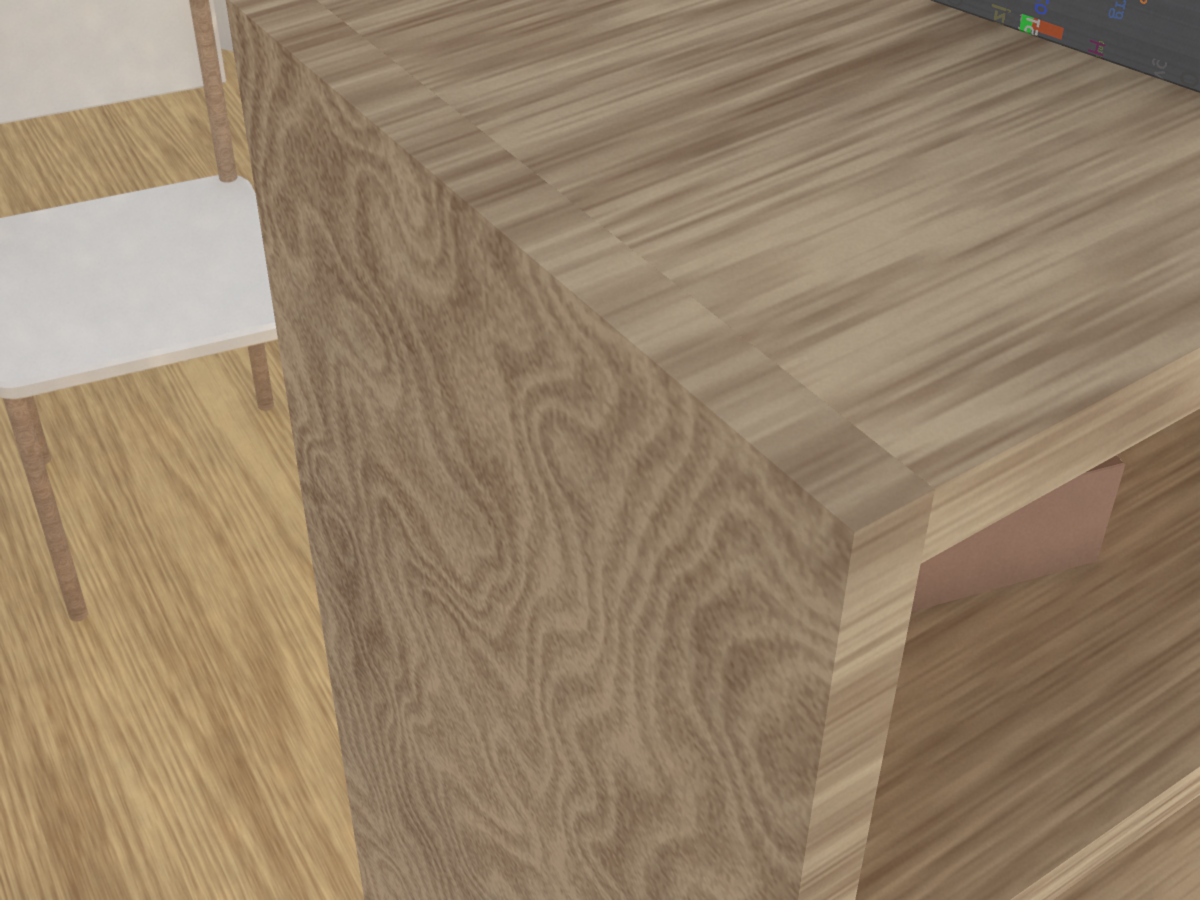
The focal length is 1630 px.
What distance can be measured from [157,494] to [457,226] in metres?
2.48

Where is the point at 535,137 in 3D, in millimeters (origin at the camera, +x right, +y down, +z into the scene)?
(-12, -56, 292)

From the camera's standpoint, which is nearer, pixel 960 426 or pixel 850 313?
pixel 960 426

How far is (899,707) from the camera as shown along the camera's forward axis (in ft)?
1.23

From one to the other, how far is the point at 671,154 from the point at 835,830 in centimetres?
11.9

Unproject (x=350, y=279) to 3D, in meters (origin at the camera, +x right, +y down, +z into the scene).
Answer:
(-0.051, -0.035, 0.334)

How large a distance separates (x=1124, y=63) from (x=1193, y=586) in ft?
0.49

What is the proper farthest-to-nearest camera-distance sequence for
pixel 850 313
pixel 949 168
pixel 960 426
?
pixel 949 168, pixel 850 313, pixel 960 426

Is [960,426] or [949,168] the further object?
[949,168]

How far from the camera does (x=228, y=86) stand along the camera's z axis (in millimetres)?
3681

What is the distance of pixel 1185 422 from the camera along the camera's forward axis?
0.45 m

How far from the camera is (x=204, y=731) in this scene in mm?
2293

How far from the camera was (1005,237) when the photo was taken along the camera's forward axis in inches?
10.59

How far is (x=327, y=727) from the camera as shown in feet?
7.54

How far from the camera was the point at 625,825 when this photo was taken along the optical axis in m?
0.32

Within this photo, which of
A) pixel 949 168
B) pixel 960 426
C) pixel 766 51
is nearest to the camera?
pixel 960 426

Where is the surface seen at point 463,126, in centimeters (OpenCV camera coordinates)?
(-2.5, -5.8, 29.4)

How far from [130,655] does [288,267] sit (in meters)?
2.15

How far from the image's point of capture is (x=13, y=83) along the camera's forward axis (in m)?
2.31

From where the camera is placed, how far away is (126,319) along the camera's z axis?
7.390 ft

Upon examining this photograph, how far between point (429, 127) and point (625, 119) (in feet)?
0.12

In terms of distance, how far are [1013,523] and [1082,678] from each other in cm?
4.0

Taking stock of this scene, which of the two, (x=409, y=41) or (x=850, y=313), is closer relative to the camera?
(x=850, y=313)
